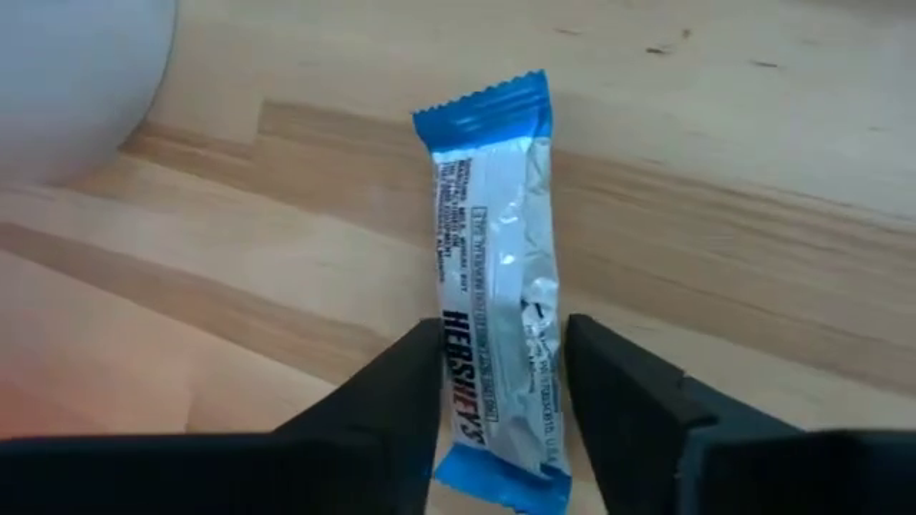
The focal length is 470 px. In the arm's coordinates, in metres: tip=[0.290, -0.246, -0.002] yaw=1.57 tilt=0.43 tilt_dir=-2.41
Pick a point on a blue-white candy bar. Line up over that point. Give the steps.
Blue-white candy bar: at (491, 286)
Where the gripper would land: (511, 336)
Gap right in the picture ≈ -0.001 m
Gap up in the picture ≈ 0.014 m
Picture right, in the arm's axes = (cos(yaw), sin(yaw)) = (cos(1.57), sin(1.57)) = (0.001, 1.000)
Picture up, in the arm's axes = (-sin(yaw), cos(yaw)) = (-1.000, 0.001)
Move = gap right · picture right + gap up · picture up = -0.001 · (0.001, 1.000) + 0.014 · (-1.000, 0.001) = (-0.014, -0.001) m
Goal = tip + move = (0.290, -0.246) + (-0.014, -0.001) = (0.276, -0.247) m
Length of the move = √((-0.014)² + (-0.001)²) = 0.014 m
Lined up before moving (within 0.02 m)? 0.014 < 0.02, so yes
